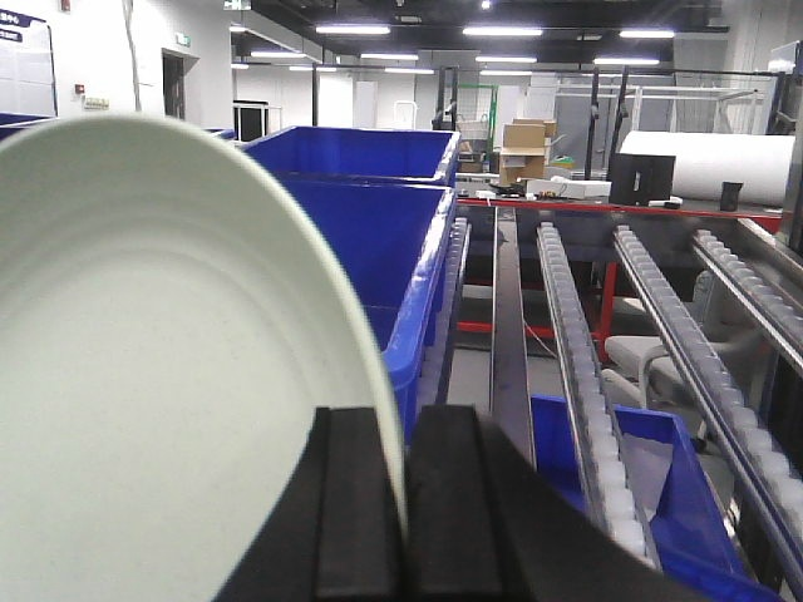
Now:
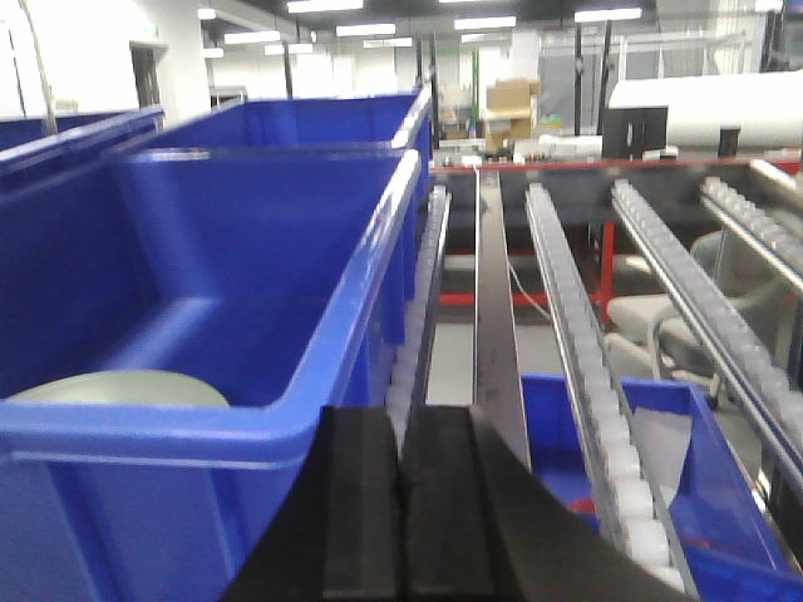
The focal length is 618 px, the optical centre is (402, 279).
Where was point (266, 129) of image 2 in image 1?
[313, 152]
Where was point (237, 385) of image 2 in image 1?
hidden
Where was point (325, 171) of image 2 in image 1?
[376, 198]
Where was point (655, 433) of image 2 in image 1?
[640, 458]
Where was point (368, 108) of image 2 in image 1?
[405, 142]
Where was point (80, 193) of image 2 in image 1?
hidden
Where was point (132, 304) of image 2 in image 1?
hidden
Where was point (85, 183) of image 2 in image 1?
hidden
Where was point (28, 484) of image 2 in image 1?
hidden
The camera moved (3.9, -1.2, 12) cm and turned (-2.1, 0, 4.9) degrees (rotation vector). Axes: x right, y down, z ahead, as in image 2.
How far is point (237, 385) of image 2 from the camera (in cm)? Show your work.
In image 1: hidden, so can't triangulate
Depth by eye ≈ 55.5 cm
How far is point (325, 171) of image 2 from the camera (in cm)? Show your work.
In image 1: (376, 198)
Lens distortion: small
Without the rotation = (376, 198) rotated by (2.1, 0, -4.9) degrees = (368, 177)
Parallax in x = 368 - 325 = 43 px
Pixels from centre = 368 - 402 = -34 px
Depth = (focal length * move right - pixels from centre * move ahead) / parallax = (618 * 3.9 - (-34) * 12) / 43 = (2410.2 - (-408)) / 43 = 2818.2 / 43 = 65.5 cm
